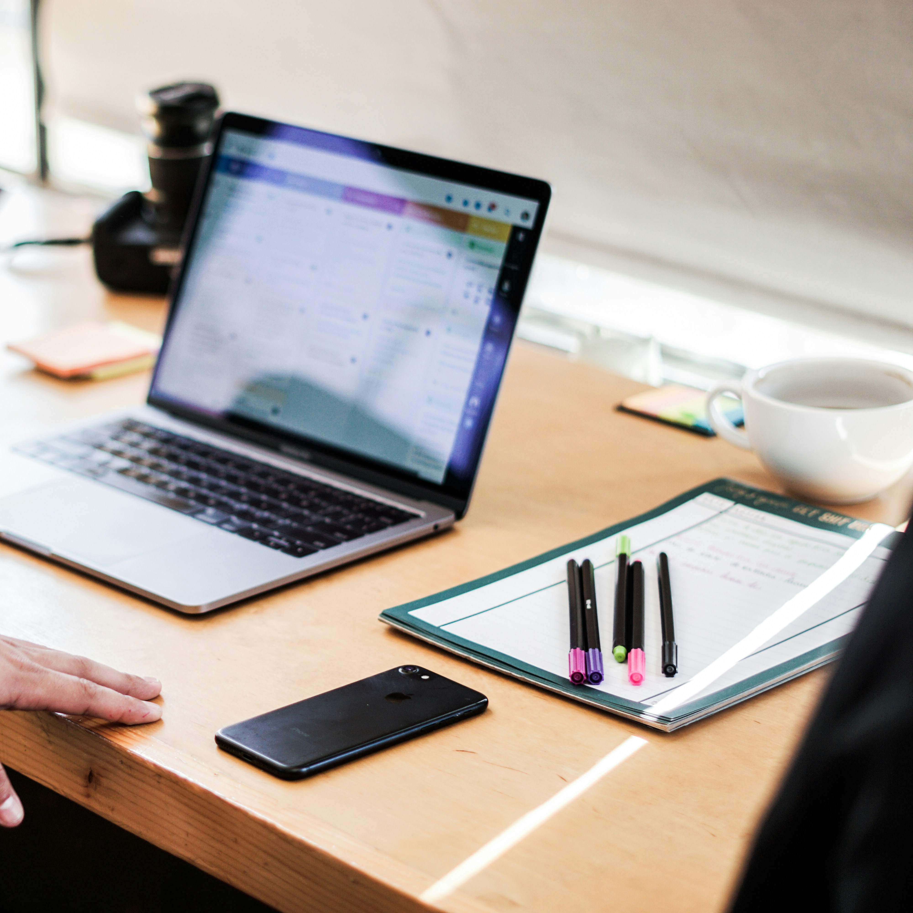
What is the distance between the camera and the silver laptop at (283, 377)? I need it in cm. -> 123.9
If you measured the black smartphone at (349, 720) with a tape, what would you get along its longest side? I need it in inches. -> 5.3
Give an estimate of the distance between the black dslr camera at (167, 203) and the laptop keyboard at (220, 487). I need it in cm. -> 47.7
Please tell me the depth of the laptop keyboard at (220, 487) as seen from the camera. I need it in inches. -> 46.8
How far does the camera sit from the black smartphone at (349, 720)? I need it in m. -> 0.959
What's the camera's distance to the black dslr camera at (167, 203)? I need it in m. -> 1.604
